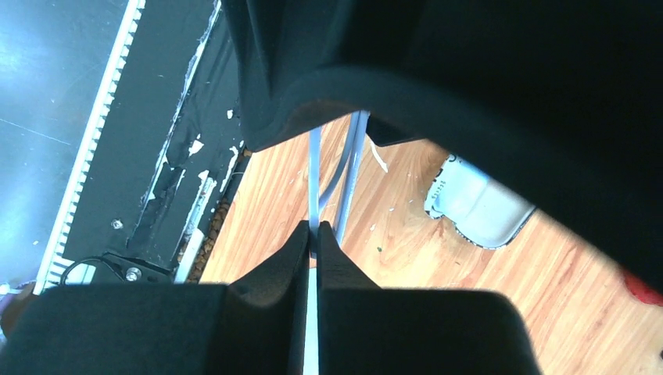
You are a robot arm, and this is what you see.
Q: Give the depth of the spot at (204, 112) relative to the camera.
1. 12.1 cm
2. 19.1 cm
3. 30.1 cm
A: 3
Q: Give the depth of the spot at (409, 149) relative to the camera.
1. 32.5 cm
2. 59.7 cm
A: 1
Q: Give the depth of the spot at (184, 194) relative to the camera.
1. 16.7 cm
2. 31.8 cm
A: 2
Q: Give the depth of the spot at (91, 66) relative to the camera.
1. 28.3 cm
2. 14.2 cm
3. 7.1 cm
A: 1
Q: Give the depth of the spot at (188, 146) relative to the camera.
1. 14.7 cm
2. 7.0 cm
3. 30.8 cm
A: 3
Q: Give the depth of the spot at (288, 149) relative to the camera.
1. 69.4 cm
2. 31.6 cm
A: 2
